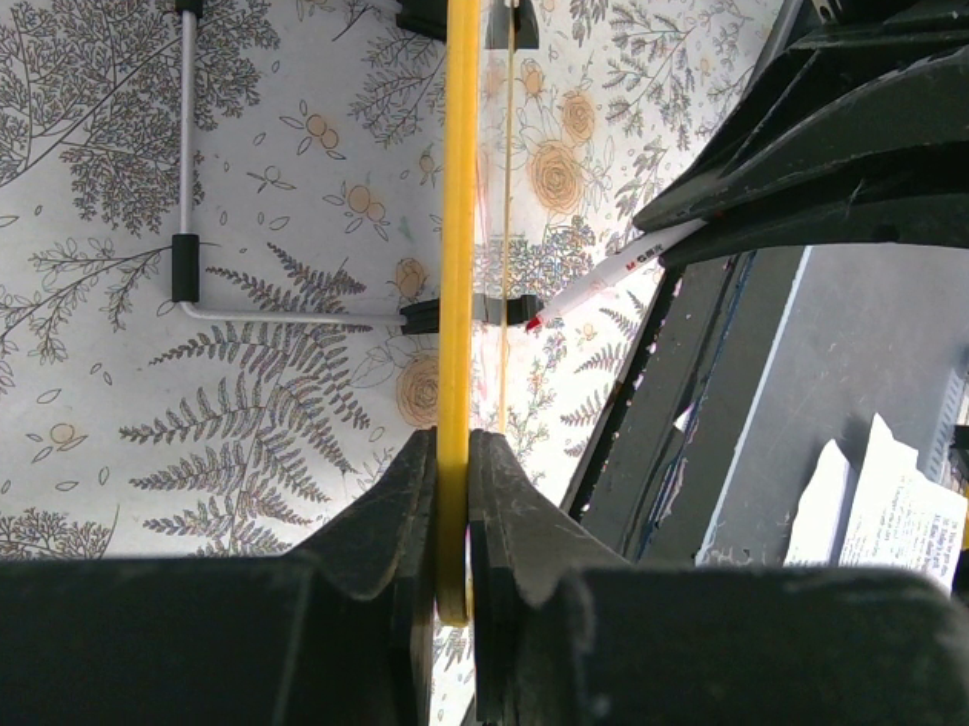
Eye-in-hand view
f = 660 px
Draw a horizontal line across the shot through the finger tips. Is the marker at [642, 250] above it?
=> yes
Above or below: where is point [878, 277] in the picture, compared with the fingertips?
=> above
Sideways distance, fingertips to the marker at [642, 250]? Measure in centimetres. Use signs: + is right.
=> 6.5
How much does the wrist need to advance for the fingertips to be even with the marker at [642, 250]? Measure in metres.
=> 0.108
